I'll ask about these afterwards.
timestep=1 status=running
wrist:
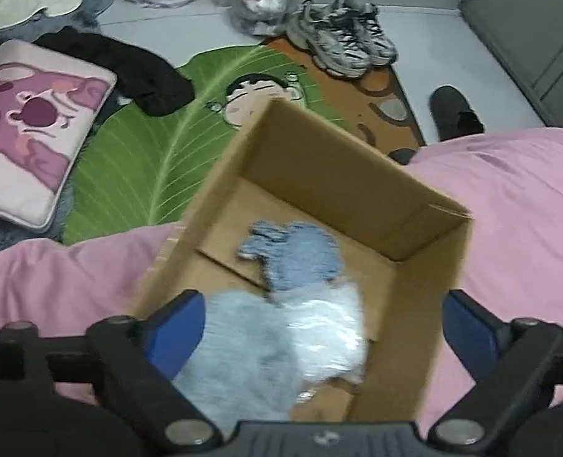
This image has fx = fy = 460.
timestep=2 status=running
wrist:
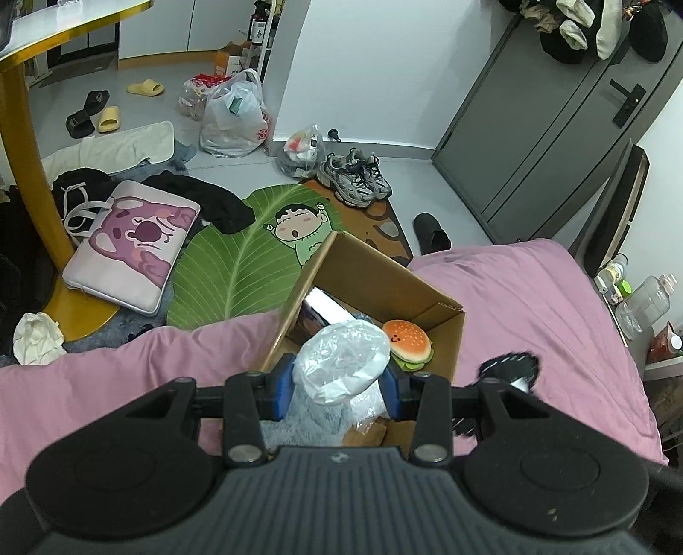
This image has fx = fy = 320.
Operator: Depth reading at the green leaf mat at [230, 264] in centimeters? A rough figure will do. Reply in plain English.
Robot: Somewhere near 87 centimeters.
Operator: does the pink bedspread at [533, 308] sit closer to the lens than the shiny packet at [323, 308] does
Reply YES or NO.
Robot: NO
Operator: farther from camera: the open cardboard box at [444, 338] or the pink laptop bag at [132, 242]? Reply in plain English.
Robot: That's the pink laptop bag.
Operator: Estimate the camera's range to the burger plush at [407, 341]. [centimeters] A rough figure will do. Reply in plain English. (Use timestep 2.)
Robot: Estimated at 31 centimeters.
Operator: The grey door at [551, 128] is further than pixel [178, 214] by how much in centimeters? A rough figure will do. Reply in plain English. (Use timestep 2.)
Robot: The grey door at [551, 128] sits 16 centimeters further back.
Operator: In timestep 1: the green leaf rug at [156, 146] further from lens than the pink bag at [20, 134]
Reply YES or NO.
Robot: YES
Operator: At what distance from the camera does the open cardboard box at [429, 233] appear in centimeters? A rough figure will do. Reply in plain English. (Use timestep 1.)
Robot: It's roughly 31 centimeters from the lens.
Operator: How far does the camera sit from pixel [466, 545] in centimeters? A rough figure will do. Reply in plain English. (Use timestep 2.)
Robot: About 3 centimeters from the camera.
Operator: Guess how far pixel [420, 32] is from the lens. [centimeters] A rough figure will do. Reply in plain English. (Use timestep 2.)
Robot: It's about 91 centimeters away.
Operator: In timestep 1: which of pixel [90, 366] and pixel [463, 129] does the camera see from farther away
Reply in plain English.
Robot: Pixel [463, 129], I'd say.
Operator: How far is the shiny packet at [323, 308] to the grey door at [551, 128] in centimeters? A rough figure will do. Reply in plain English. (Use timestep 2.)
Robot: About 133 centimeters.
